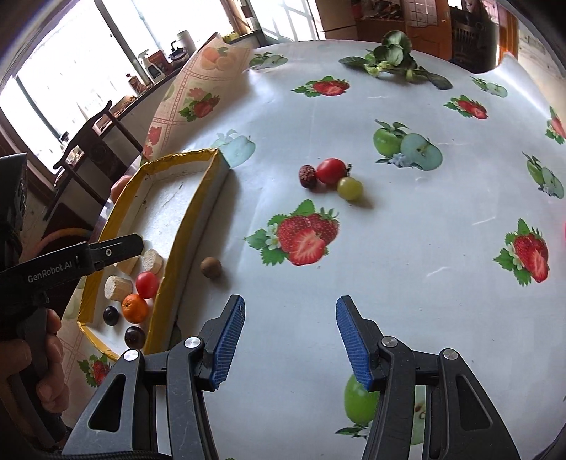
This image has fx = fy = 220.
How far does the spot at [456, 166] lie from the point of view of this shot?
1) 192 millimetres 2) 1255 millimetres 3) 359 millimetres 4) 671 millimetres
1
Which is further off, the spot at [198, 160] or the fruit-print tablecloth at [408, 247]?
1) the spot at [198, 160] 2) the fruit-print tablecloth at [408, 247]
1
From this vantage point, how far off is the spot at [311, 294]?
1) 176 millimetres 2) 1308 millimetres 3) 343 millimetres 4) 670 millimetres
1
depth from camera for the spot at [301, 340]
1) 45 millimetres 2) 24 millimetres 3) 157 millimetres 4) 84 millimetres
3
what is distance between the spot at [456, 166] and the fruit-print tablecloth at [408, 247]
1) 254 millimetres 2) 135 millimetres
2
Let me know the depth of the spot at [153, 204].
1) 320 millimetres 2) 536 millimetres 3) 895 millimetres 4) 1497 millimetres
1
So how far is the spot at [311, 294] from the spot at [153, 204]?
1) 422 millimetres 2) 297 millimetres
2
